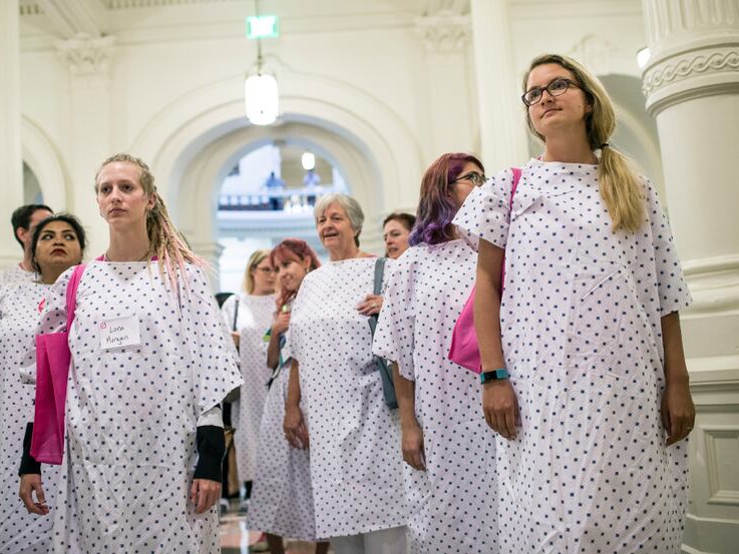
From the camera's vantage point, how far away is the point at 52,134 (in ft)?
27.9

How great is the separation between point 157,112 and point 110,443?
7.35 metres

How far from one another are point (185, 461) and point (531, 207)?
1.22 meters

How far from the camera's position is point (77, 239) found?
3.30 meters

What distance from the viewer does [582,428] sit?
1809 millimetres

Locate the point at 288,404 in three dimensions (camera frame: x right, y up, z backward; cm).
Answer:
(-42, -65, -368)

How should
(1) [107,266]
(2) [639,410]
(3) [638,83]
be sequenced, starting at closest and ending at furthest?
1. (2) [639,410]
2. (1) [107,266]
3. (3) [638,83]

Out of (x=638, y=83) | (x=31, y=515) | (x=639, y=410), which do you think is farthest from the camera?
(x=638, y=83)

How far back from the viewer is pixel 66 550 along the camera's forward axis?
2.05 meters

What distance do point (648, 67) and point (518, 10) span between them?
17.4 ft

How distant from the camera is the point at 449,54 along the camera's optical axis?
8.67 meters

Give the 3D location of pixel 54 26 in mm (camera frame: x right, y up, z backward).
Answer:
(-3698, 2944, -8364)

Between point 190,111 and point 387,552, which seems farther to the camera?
point 190,111

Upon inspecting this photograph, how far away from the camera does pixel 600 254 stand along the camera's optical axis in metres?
1.89

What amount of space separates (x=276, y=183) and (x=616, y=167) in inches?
723

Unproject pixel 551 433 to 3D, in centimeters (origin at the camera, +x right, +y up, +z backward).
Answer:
(46, -40, -183)

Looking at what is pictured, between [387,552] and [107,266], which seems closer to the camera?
[107,266]

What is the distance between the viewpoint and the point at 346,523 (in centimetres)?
309

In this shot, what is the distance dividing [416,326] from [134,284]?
1022 millimetres

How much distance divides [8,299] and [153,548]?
165 cm

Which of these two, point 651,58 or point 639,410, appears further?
point 651,58

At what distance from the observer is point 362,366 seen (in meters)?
3.30

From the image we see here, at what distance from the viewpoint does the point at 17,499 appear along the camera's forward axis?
2828mm
